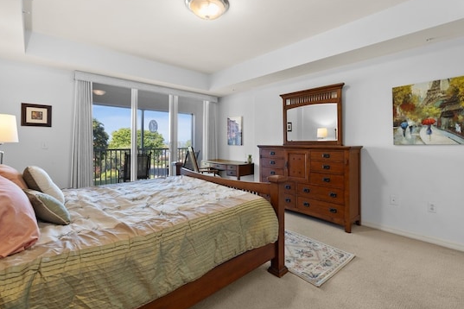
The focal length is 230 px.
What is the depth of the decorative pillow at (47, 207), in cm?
143.2
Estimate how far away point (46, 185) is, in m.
1.69
